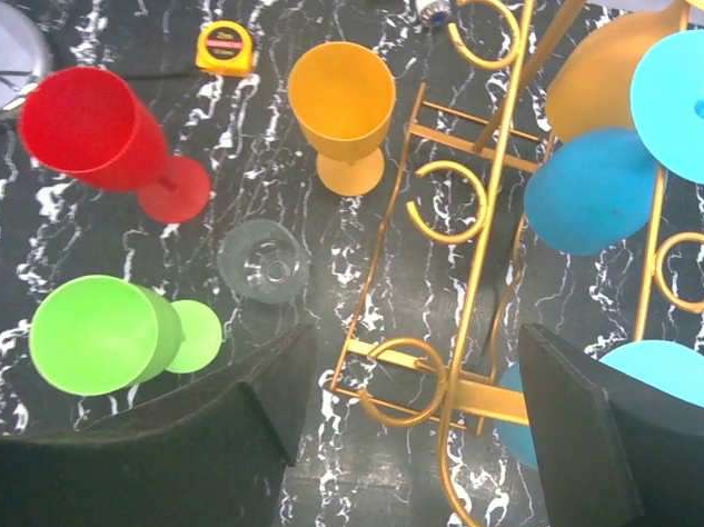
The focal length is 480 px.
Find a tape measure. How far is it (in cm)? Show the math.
Location: (226, 47)
Edge pixels: (197, 45), (251, 50)
Span in the image = √((251 - 197)² + (50 - 45)²) = 54 px
Real span ≈ 5.8 cm
Depth = focal length × real span / span in the image = 480 × 5.8 / 54 = 51.6 cm
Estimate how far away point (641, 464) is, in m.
0.07
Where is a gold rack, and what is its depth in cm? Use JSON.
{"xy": [468, 394], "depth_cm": 18.9}
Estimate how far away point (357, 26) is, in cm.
56.5
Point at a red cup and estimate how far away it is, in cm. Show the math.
Location: (89, 127)
Edge pixels: (29, 95), (208, 182)
Span in the image = √((208 - 29)² + (182 - 95)²) = 199 px
Real span ≈ 17.9 cm
Depth = focal length × real span / span in the image = 480 × 17.9 / 199 = 43.2 cm
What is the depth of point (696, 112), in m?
0.22
